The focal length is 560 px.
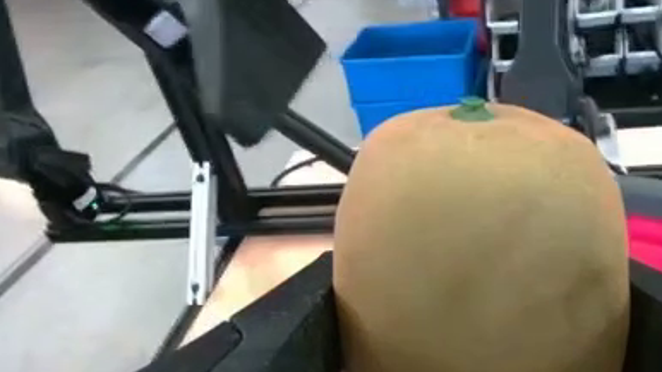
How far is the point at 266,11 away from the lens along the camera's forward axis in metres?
0.158

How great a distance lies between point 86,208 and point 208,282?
243 millimetres

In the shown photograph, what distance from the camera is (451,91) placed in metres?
2.155

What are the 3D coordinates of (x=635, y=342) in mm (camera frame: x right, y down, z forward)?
(48, 25, 81)

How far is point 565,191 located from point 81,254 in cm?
257.7

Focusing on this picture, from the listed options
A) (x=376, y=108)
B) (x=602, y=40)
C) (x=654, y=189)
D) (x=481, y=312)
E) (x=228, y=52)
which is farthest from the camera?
(x=376, y=108)

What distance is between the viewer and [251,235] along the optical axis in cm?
68.2

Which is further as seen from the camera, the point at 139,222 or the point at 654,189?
the point at 139,222

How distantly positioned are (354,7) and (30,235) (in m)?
2.537

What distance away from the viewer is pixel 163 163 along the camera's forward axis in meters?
2.957

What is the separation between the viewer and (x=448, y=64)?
6.857 feet

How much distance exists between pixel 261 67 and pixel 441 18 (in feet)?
8.312

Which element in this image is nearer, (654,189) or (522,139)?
(522,139)

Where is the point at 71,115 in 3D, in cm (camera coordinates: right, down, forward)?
(-163.4, -45.2, 378.7)

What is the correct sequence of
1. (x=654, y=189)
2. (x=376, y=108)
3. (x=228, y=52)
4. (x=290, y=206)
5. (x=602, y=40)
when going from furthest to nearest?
(x=376, y=108) > (x=602, y=40) > (x=290, y=206) > (x=654, y=189) > (x=228, y=52)

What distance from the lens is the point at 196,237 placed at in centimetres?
62.7

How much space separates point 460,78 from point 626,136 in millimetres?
1508

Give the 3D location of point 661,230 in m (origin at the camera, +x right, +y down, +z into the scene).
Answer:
(0.144, 0.020, 0.223)

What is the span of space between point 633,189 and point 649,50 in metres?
2.052

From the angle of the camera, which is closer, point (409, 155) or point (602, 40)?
point (409, 155)

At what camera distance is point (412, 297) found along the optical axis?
7.9cm

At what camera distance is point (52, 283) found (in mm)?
2298

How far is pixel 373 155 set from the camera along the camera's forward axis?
0.088m
